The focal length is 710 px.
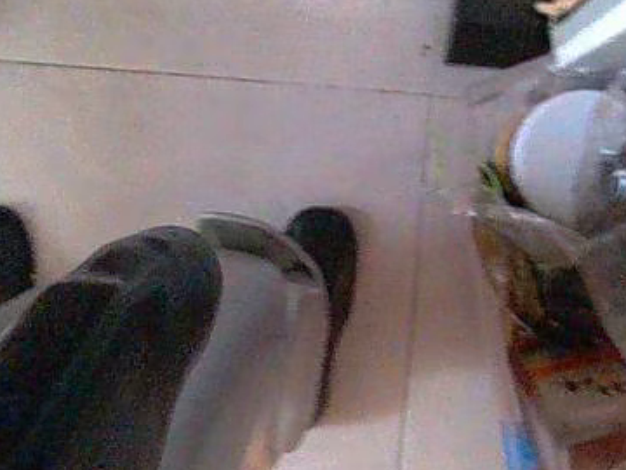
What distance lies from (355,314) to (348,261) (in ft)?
0.193

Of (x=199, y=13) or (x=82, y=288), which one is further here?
(x=199, y=13)

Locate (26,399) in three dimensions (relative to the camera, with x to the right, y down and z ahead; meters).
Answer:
(-0.025, 0.014, 0.064)

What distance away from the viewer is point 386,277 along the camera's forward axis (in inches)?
25.18

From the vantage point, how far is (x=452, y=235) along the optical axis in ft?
2.053

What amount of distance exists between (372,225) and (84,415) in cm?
57.1

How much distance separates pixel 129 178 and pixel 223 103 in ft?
0.349

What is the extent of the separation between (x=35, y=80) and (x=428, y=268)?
0.384 m

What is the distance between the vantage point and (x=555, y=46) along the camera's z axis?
54.2 centimetres

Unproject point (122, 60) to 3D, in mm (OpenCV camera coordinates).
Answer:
(-166, -154, 637)

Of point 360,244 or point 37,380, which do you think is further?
point 360,244

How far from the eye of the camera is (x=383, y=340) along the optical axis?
641 mm

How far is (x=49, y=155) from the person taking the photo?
2.115ft

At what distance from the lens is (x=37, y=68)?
2.099 ft

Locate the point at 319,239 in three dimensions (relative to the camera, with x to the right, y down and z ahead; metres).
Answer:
(0.007, 0.004, 0.595)

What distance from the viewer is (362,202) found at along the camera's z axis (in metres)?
0.630

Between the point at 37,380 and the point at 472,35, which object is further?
the point at 472,35

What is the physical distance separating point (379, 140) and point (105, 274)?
55.4 centimetres

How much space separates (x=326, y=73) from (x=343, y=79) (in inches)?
0.63

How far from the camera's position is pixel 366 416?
2.116 ft

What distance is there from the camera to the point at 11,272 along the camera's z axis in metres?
0.635
